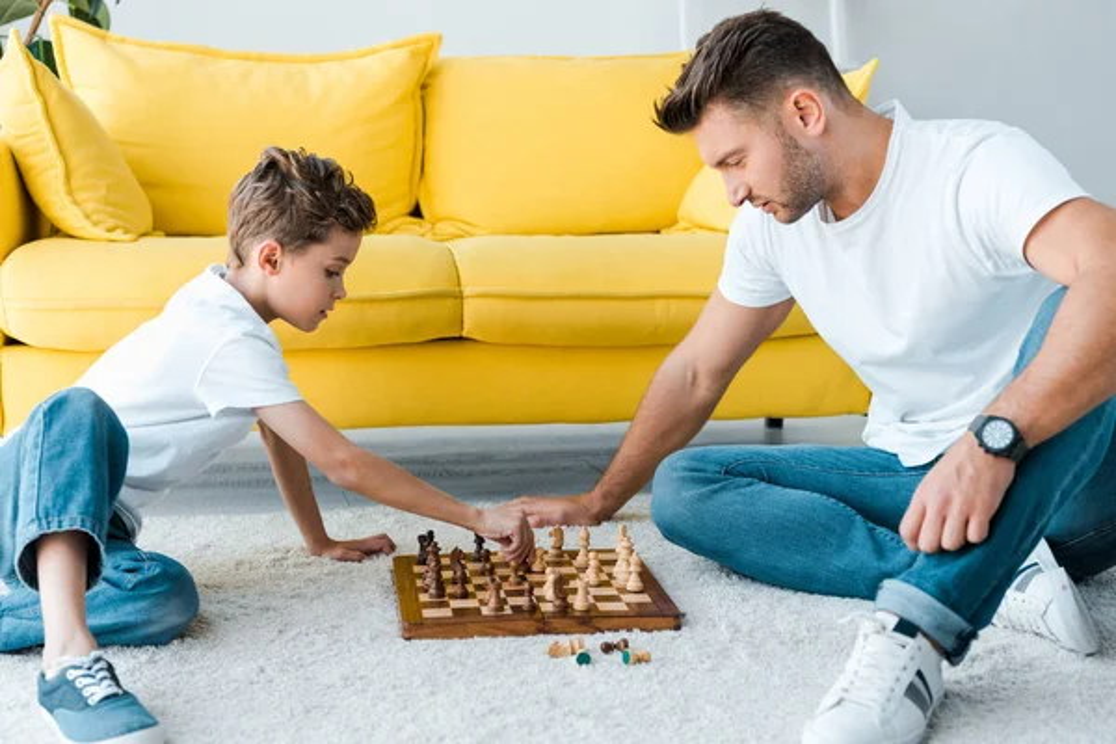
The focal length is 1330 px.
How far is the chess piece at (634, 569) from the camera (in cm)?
201.5
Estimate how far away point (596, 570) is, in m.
2.025
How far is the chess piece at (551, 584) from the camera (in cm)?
191.5
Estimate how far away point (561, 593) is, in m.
1.903
